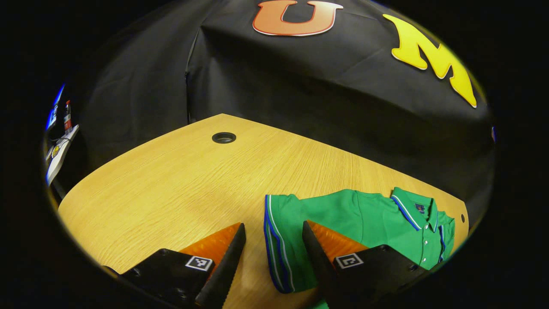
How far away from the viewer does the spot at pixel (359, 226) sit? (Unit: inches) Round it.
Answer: about 5 in
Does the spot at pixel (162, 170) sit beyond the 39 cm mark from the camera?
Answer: no
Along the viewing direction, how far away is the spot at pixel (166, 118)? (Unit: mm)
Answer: about 454 mm
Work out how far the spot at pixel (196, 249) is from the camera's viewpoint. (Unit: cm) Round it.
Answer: about 7 cm
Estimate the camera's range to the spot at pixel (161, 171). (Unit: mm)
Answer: about 174 mm
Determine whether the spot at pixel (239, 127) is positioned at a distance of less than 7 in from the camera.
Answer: no
